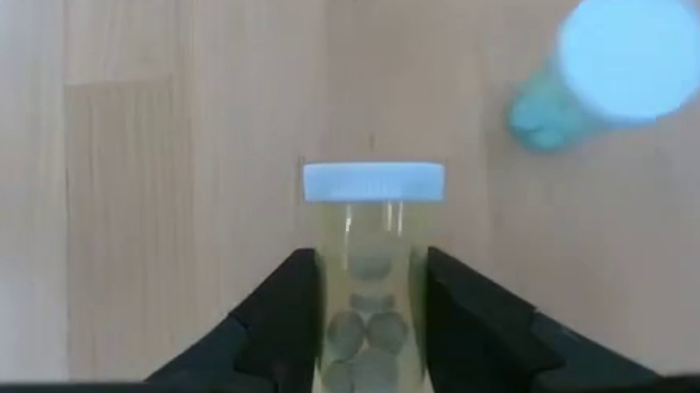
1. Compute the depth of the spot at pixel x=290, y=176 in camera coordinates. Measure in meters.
The camera is 0.163 meters from the spot at pixel x=290, y=176.
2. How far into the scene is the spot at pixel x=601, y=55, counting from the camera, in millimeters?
About 95 millimeters from the camera.
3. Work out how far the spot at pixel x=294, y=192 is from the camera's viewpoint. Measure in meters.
Looks like 0.162 meters.
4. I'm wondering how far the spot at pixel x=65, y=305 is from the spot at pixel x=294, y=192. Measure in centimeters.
Just about 9.0 centimeters.
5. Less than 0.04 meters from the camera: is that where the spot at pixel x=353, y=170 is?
no
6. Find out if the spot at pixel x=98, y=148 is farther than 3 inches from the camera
yes
